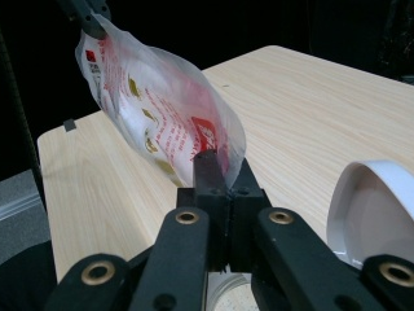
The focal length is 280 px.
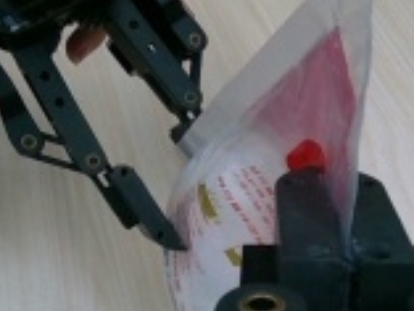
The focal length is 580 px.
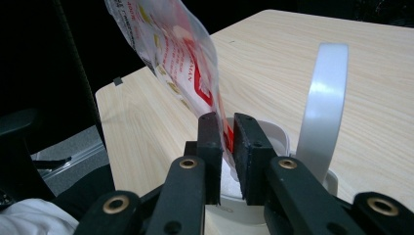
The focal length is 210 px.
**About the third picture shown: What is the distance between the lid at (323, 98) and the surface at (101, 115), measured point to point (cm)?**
47.4

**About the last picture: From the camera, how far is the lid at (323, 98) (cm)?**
7.7

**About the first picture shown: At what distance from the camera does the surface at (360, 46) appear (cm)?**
141.3

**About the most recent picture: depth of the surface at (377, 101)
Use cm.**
29.3

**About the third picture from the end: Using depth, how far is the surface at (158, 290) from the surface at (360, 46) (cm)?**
165.9

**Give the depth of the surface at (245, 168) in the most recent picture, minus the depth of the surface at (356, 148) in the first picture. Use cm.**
-30.6

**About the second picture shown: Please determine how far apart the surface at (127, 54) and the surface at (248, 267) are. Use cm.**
15.4

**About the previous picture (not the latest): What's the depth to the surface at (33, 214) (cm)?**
34.2

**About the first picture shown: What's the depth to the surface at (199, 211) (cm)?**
7.4

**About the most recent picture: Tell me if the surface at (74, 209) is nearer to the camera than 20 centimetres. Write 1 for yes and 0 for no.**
0

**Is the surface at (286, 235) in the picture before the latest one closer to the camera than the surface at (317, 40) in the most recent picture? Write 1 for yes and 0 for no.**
1

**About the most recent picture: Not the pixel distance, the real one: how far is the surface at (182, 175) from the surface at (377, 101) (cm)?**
33.8

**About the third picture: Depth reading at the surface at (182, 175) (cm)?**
6.4

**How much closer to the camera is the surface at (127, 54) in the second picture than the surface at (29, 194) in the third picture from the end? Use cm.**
105.8

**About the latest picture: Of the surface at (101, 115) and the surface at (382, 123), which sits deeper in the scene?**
surface at (101, 115)

